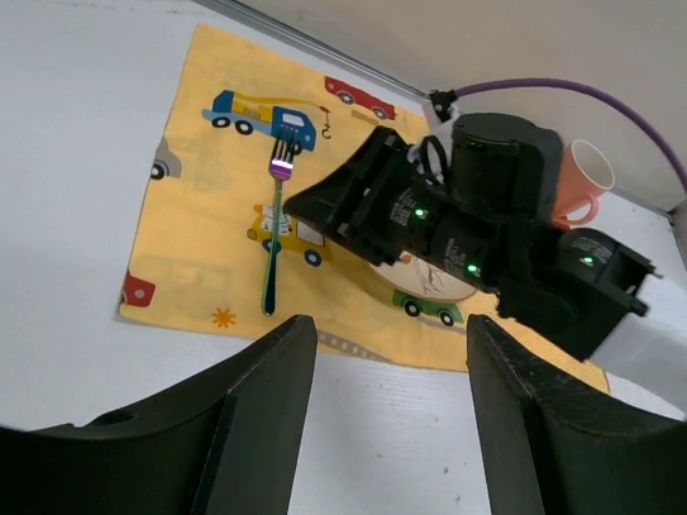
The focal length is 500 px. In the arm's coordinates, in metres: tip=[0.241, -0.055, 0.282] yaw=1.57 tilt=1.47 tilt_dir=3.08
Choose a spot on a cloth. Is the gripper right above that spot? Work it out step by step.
Cloth: at (199, 256)
Spot straight below the gripper: (205, 472)
Gap right in the picture: about -0.040 m
Gap up in the picture: about 0.173 m
Picture right, in the arm's axes = (cos(yaw), sin(yaw)) = (cos(1.57), sin(1.57)) = (0.001, 1.000)
Picture up, in the arm's axes = (-sin(yaw), cos(yaw)) = (-1.000, 0.001)
Move = gap right * picture right + gap up * picture up = -0.040 * (0.001, 1.000) + 0.173 * (-1.000, 0.001) = (-0.173, -0.040) m
New position = tip + move = (0.241, -0.055) + (-0.173, -0.040) = (0.068, -0.095) m
Distance to move = sqrt((-0.173)^2 + (-0.040)^2) = 0.178 m
Lined up (within 0.02 m)? 0.178 >= 0.02, so no
